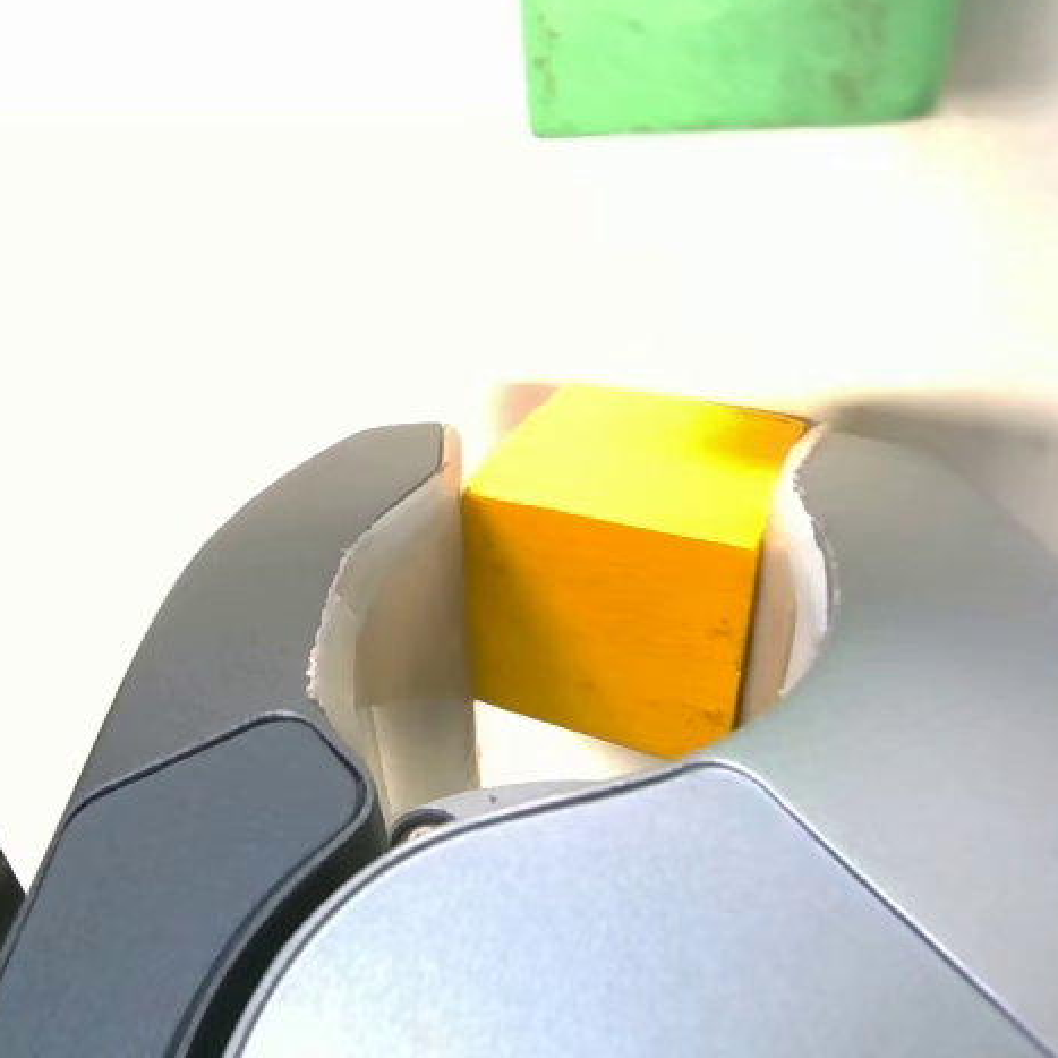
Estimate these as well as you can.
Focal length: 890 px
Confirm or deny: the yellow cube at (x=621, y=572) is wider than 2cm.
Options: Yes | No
Yes
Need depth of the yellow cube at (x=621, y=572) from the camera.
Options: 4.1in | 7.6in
4.1in
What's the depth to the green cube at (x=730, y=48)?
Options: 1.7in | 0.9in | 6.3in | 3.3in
3.3in
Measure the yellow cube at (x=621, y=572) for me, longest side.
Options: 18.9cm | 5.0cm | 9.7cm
5.0cm
